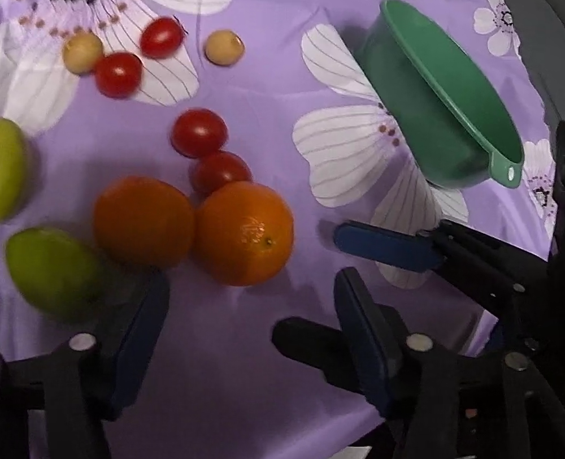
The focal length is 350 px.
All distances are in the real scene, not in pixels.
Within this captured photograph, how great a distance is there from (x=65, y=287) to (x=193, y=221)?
58 millimetres

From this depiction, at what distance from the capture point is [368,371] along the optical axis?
3.28 inches

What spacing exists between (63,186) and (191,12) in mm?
156

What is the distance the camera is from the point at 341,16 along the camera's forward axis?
1.122 feet

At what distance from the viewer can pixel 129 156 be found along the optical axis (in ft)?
0.54

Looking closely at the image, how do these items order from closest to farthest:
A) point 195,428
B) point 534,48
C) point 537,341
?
1. point 537,341
2. point 195,428
3. point 534,48

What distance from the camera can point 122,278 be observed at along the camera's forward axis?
0.13 m

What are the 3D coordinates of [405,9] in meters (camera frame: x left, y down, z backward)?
(-0.136, -0.226, -0.295)

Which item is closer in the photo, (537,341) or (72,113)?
(537,341)

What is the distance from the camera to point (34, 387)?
0.194 ft

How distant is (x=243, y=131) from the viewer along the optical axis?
21.0 cm

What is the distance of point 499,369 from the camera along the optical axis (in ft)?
0.24

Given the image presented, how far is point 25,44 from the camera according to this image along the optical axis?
143 millimetres

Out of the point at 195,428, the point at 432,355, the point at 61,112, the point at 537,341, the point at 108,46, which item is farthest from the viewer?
the point at 108,46

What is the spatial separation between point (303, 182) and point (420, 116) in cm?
10.4

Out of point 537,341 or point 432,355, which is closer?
point 432,355

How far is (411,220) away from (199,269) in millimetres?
147

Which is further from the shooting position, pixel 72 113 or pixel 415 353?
pixel 72 113

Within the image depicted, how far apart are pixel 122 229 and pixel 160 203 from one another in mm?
18

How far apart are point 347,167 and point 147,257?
0.16 meters

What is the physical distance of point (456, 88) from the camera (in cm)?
36.0

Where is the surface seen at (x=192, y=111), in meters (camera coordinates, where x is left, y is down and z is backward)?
(0.047, -0.061, -0.168)

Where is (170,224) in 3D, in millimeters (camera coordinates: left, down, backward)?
(42, -1, -126)
